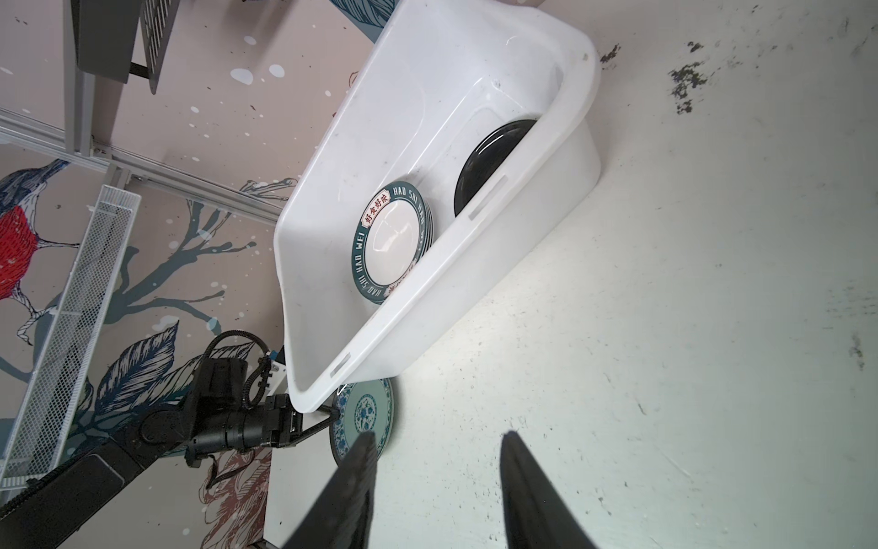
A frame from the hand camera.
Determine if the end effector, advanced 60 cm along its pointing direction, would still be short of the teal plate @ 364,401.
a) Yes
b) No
b
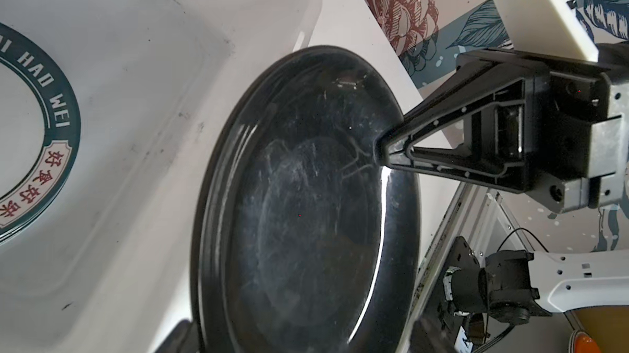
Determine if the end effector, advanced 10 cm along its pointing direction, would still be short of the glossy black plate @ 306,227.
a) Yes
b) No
b
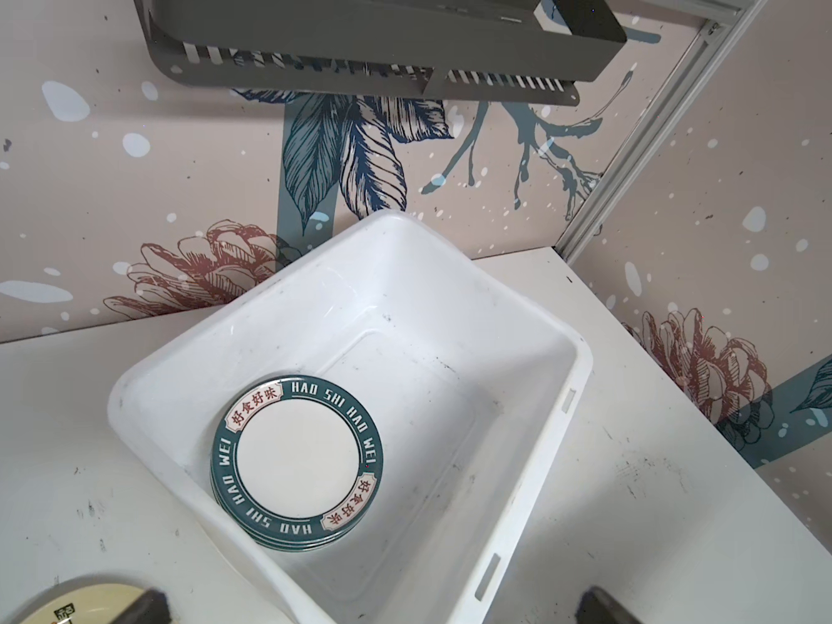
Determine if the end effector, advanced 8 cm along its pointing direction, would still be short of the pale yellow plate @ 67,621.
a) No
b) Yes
b
